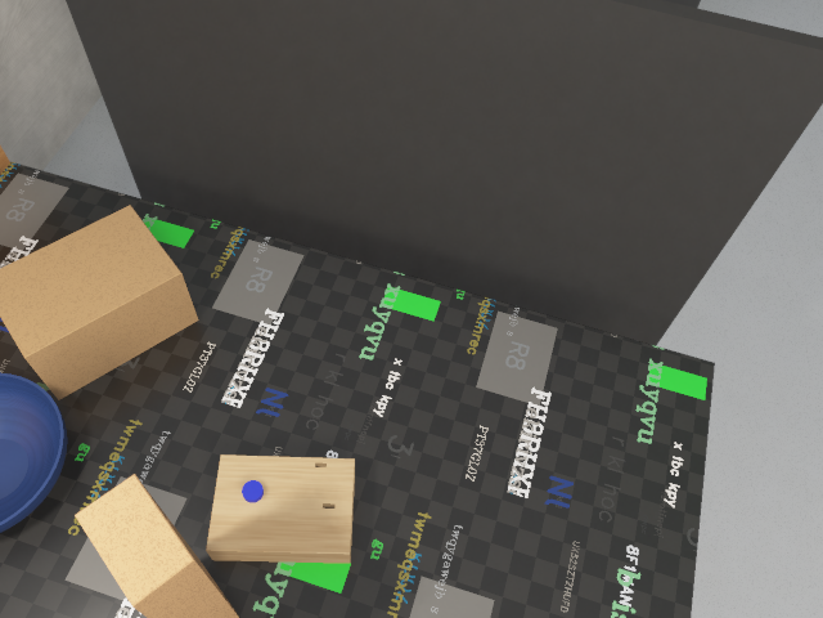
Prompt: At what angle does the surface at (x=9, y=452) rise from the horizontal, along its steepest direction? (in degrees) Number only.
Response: 0

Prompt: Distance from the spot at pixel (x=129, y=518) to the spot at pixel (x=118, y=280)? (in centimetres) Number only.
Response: 32.6

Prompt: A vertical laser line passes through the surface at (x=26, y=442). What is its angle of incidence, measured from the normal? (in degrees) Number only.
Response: 21

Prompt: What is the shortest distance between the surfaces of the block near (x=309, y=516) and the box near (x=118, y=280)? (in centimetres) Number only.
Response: 16.5

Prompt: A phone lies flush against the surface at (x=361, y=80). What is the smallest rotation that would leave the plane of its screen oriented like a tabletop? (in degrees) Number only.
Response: 90

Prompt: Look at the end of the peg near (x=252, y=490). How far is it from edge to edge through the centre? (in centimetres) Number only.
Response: 1.9

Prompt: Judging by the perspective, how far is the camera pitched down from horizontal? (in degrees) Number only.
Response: 58

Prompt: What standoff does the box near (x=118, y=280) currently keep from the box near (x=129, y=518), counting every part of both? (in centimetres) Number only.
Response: 22.6

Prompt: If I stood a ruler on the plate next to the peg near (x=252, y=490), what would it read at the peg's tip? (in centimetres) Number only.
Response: 0.7

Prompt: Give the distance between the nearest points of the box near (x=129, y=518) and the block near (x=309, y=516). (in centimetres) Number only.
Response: 0.9

